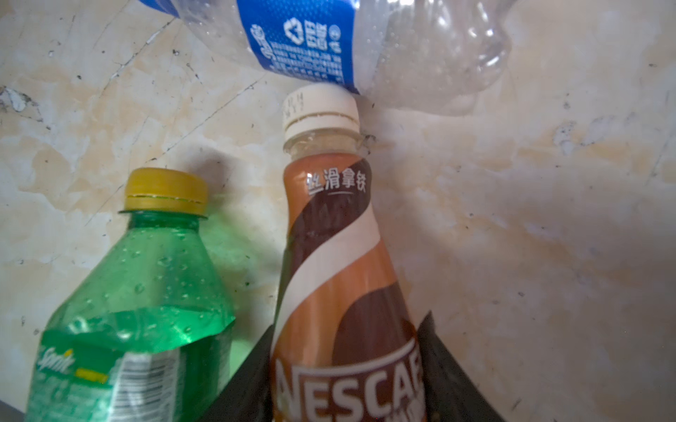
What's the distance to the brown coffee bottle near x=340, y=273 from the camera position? I'd estimate 7.3 cm.
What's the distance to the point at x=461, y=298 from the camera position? I'd estimate 12.0 cm.
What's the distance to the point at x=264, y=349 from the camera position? I'd estimate 7.9 cm.
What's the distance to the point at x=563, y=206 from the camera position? I'd estimate 11.9 cm.
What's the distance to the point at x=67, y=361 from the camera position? I'd estimate 7.7 cm.
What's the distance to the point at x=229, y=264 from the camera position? I'd estimate 12.9 cm.
